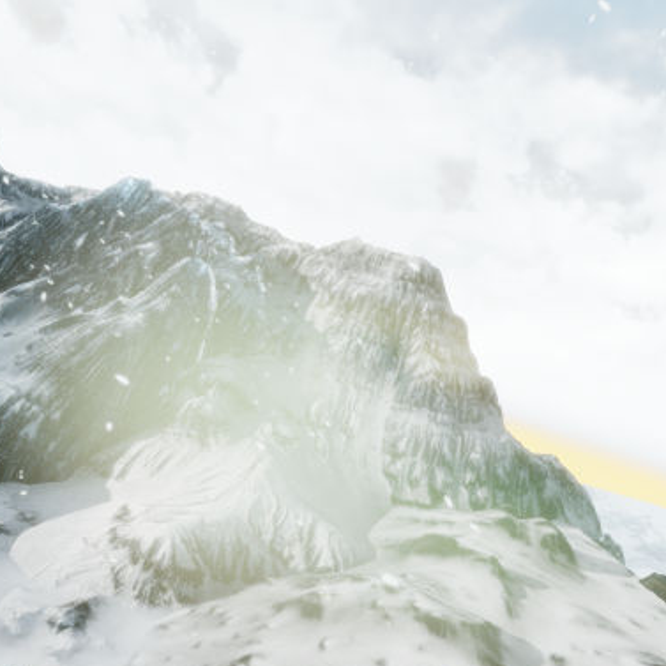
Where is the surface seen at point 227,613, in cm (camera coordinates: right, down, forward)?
(-107, 293, 585)

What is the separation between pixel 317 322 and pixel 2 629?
8714 mm

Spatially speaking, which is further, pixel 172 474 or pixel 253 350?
pixel 253 350

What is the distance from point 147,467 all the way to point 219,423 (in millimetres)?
1359

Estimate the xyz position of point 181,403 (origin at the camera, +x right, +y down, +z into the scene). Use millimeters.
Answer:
(-2445, 1207, 9638)

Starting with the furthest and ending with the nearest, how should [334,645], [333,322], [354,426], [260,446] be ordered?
1. [333,322]
2. [354,426]
3. [260,446]
4. [334,645]

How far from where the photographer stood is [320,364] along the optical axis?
38.5 ft

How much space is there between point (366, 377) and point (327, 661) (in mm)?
7287

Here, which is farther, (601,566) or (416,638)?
(601,566)

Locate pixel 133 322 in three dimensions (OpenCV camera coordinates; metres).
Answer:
(-3.30, -0.13, 10.06)

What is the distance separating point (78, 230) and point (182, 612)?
8.97m

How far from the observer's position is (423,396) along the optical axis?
11.3 metres

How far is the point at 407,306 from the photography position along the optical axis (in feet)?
42.4

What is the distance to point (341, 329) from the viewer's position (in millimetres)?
12535

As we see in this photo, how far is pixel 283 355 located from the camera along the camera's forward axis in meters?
12.0

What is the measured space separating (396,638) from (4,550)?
435 centimetres

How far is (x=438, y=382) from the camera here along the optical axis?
11580 mm

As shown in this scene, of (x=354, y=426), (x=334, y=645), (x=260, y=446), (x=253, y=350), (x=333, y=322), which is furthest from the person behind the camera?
(x=333, y=322)

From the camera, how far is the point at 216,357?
11.2m

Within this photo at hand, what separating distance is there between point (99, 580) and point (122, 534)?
59 cm

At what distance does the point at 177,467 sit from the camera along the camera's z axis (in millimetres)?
8688

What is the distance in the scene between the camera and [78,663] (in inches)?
196

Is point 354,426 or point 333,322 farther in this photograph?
point 333,322
